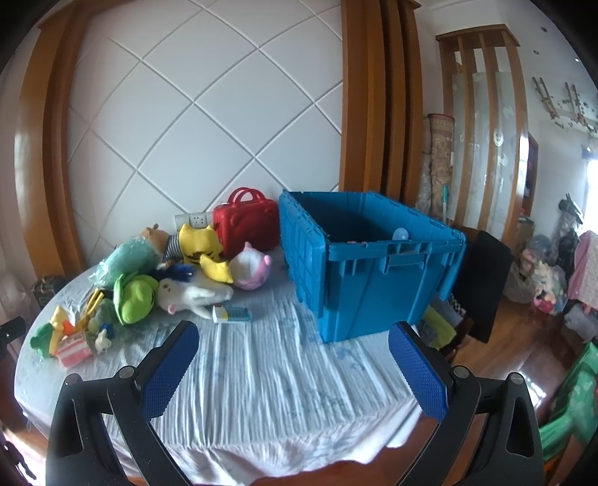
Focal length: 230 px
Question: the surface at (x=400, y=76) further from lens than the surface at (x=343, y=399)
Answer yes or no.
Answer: yes

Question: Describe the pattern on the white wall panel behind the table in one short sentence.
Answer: Diagonal lines cross to form a grid of large diamonds.

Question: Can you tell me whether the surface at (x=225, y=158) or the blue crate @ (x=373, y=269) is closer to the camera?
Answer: the blue crate @ (x=373, y=269)

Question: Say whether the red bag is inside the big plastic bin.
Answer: No, it's beside it.

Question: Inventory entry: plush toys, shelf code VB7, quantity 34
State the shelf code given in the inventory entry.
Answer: VB7

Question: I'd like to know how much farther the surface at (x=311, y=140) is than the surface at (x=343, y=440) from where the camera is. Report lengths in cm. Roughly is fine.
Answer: 70 cm

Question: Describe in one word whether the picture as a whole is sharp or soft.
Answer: Soft

